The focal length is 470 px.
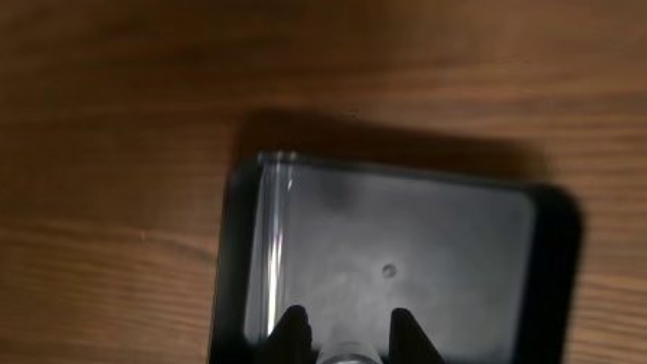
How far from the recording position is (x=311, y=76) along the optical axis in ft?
0.89

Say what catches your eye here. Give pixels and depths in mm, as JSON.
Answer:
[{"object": "tray", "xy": [453, 265], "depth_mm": 278}]

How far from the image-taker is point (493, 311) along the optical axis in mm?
280

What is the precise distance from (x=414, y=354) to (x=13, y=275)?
0.28m

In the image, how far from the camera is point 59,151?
10.87 inches

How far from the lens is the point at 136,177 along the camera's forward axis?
277mm

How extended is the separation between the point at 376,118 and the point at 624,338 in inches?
8.16

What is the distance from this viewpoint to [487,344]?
0.924 ft

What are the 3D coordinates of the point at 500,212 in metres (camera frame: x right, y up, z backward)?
(0.106, -0.018, -0.273)

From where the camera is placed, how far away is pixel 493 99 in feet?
0.89

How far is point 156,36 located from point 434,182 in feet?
0.59

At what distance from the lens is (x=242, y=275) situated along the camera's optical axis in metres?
0.28

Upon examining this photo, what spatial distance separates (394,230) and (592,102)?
14.3 cm

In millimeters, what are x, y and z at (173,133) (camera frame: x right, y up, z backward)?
(-86, 29, -274)

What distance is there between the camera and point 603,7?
0.26 m
